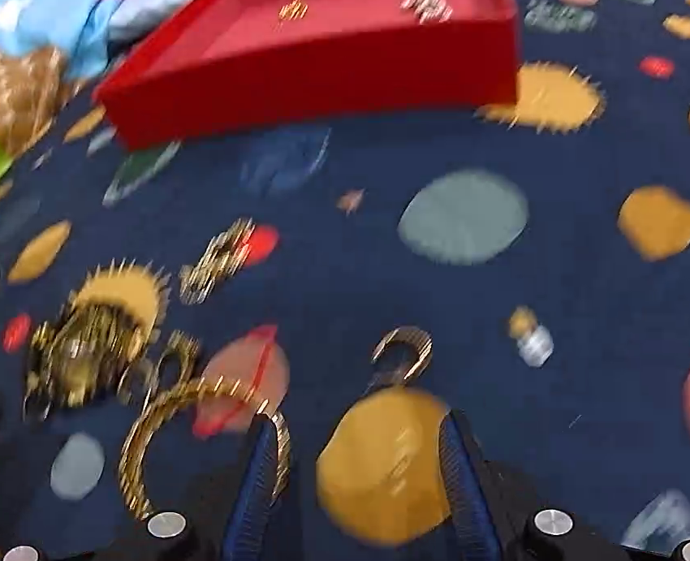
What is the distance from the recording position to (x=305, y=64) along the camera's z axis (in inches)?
9.21

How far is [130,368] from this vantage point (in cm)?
18.5

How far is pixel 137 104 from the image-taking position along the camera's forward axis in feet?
0.876

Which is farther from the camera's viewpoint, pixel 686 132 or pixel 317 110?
pixel 317 110

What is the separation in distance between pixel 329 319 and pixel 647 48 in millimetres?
268

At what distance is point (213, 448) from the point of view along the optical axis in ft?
0.512

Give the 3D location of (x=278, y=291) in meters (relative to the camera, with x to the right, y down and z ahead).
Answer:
(-0.026, 0.004, 0.193)

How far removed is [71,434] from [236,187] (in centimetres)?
13.9

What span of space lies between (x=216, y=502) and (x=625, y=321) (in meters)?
0.136

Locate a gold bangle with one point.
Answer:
(137,449)

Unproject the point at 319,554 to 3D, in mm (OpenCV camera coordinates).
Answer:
(-8, 77, 126)

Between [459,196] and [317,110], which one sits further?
[317,110]

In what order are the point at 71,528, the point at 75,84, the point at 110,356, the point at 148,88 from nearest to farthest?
the point at 71,528 → the point at 110,356 → the point at 148,88 → the point at 75,84

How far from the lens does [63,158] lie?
1.096 feet

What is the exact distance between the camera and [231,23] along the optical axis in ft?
1.359

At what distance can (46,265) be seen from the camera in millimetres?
248

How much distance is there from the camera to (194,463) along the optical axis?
0.505 ft

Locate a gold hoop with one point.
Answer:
[404, 352]

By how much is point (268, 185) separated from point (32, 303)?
0.141 metres
